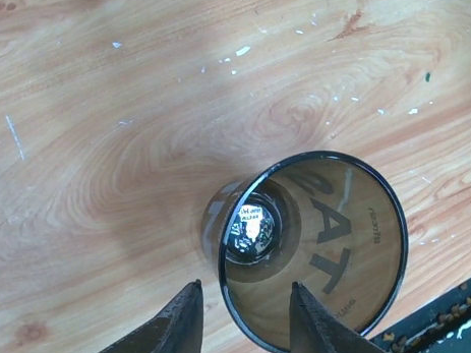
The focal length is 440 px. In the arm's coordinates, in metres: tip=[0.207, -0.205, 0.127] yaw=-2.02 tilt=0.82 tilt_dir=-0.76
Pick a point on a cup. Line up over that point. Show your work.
Cup: at (306, 222)
Spot straight below the gripper: (226, 278)
Gap right in the image: about 0.066 m
Gap up in the image: about 0.016 m
Image right, in the arm's axes = (cos(yaw), sin(yaw)) = (cos(-2.02), sin(-2.02)) = (-0.434, -0.901)
Image up, in the arm's axes = (-sin(yaw), cos(yaw)) = (0.901, -0.434)
Move = gap right * image right + gap up * image up = 0.066 * (-0.434, -0.901) + 0.016 * (0.901, -0.434) = (-0.014, -0.066) m
New position = tip + move = (0.207, -0.205) + (-0.014, -0.066) = (0.193, -0.271) m
Distance to move = sqrt((-0.014)^2 + (-0.066)^2) = 0.067 m
Lined up already (within 0.02 m)? 0.067 >= 0.02, so no
